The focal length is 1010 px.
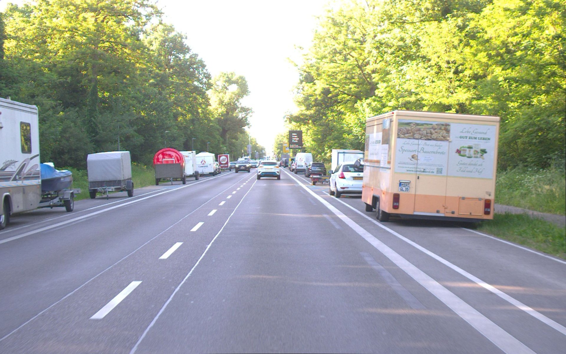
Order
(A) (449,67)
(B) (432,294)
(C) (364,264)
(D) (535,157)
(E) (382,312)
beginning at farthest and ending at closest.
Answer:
(A) (449,67)
(D) (535,157)
(C) (364,264)
(B) (432,294)
(E) (382,312)

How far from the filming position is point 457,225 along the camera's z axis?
2465cm

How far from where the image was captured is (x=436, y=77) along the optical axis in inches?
2425

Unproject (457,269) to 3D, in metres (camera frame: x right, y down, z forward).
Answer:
(2.50, 1.35, 14.34)

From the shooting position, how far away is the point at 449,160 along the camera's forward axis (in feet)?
77.6

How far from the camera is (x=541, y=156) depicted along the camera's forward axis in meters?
39.0

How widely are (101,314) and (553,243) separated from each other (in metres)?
12.6

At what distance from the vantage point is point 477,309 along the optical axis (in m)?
10.4

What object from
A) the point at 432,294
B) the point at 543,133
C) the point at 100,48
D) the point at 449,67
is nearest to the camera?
the point at 432,294

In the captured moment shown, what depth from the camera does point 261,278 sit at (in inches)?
505

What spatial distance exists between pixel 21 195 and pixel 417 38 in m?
40.7

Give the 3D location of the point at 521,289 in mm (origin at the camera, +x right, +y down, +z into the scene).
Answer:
(2879, 1381, 12086)

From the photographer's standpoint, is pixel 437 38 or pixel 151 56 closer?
pixel 437 38

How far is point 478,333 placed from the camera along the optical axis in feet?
29.4

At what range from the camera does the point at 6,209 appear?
75.5 ft

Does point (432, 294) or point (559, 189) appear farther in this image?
point (559, 189)

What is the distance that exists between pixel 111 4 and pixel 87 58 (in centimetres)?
454

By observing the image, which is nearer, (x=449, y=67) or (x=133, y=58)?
(x=449, y=67)

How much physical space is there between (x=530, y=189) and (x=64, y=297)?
2627cm

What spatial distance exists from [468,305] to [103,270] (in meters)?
5.44

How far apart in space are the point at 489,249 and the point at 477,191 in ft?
19.2

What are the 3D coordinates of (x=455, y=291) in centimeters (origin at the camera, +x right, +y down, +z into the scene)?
(205, 138, 1192)

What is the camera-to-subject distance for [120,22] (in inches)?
2940
